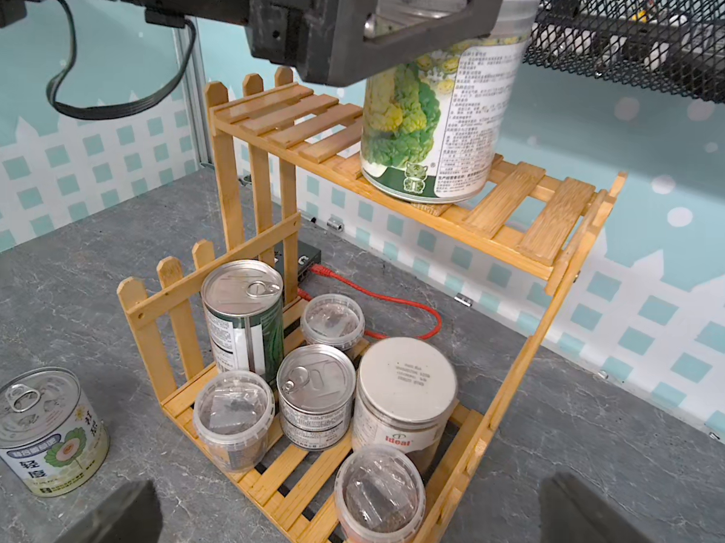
Measured across, the white-lidded jar at (406, 378) comes to 78mm.
The estimated depth of the white-lidded silver canister at (317, 373) from the camera is 401mm.
